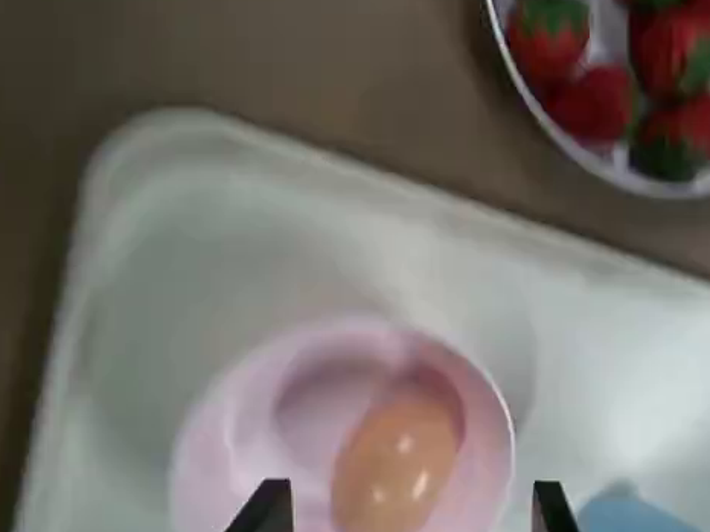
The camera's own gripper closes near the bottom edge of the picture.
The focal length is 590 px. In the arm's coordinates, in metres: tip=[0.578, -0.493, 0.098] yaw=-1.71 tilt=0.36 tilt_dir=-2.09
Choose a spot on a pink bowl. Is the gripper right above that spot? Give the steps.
Pink bowl: pixel (229, 413)
Where the gripper would land: (364, 405)
Offset right in the picture ≈ -0.047 m
Offset up in the picture ≈ 0.006 m
Picture right, in the arm's axes = (cos(yaw), sin(yaw)) = (cos(-1.71), sin(-1.71)) = (-0.139, -0.990)
Picture up, in the arm's axes = (-sin(yaw), cos(yaw)) = (0.990, -0.139)
Move = offset right * picture right + offset up * picture up = -0.047 * (-0.139, -0.990) + 0.006 * (0.990, -0.139) = (0.012, 0.046) m
Target = tip + move = (0.578, -0.493) + (0.012, 0.046) = (0.590, -0.447) m
Distance to move = sqrt(0.012^2 + 0.046^2) = 0.048 m
Lined up (within 0.02 m)? 0.048 >= 0.02, so no
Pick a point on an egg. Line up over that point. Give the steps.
Egg: pixel (393, 468)
Where the gripper would land: (364, 405)
Offset right in the picture ≈ 0.006 m
Offset up in the picture ≈ -0.017 m
Picture right, in the arm's axes = (cos(yaw), sin(yaw)) = (cos(-1.71), sin(-1.71)) = (-0.139, -0.990)
Picture up, in the arm's axes = (-sin(yaw), cos(yaw)) = (0.990, -0.139)
Move = offset right * picture right + offset up * picture up = 0.006 * (-0.139, -0.990) + (-0.017) * (0.990, -0.139) = (-0.018, -0.004) m
Target = tip + move = (0.578, -0.493) + (-0.018, -0.004) = (0.560, -0.497) m
Distance to move = sqrt((-0.018)^2 + (-0.004)^2) = 0.018 m
Lined up before moving (within 0.02 m)? 0.018 < 0.02, so yes
